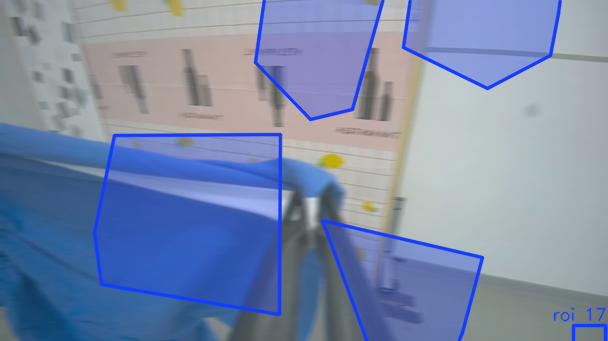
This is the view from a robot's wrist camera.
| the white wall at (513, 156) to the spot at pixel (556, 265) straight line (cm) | 48 |
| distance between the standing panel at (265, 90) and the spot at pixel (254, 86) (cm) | 4 |
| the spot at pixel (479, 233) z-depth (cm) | 87 |
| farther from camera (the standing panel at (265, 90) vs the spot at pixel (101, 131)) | spot at pixel (101, 131) |
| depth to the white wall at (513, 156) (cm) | 74 |
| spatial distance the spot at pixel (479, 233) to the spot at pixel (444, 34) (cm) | 71 |
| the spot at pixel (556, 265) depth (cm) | 82 |
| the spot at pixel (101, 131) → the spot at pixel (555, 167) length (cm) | 175 |
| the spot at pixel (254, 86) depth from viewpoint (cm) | 73 |
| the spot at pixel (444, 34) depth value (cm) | 68 |
